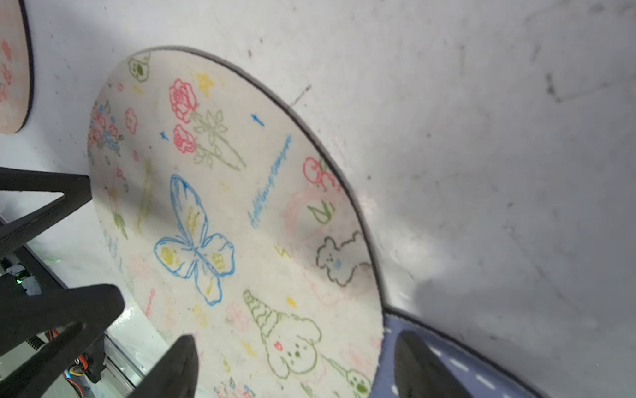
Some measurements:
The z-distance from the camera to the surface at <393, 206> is 9.9 centimeters.
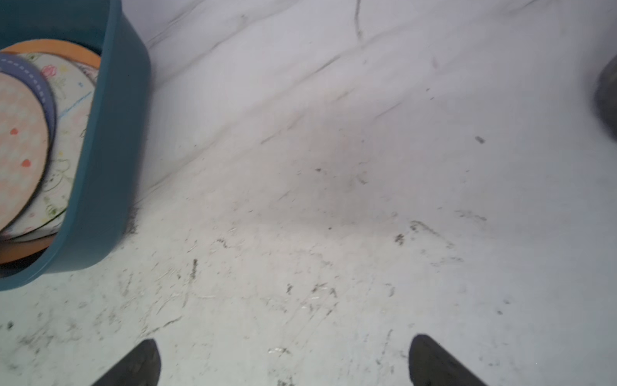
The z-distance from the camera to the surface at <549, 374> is 19.1 centimeters.
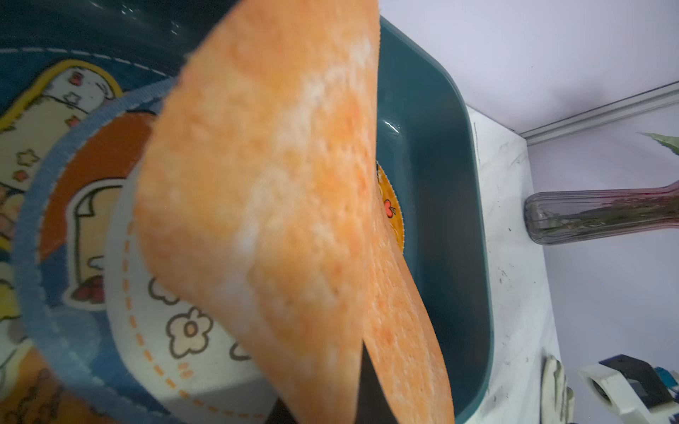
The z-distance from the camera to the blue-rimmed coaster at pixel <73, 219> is 10.1 centimeters.
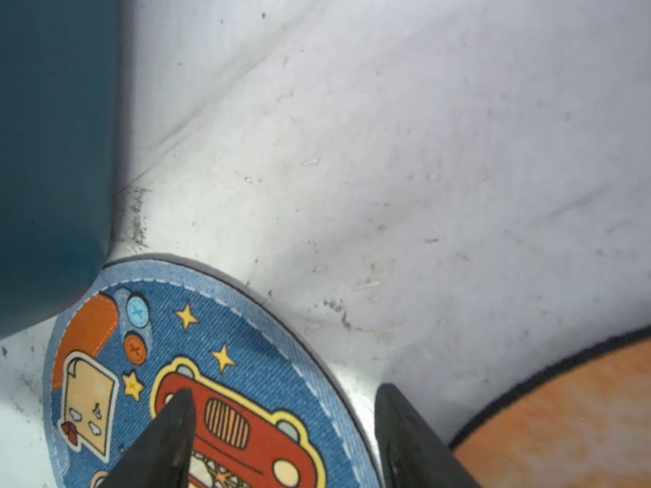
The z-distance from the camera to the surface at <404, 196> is 9.6 centimeters.
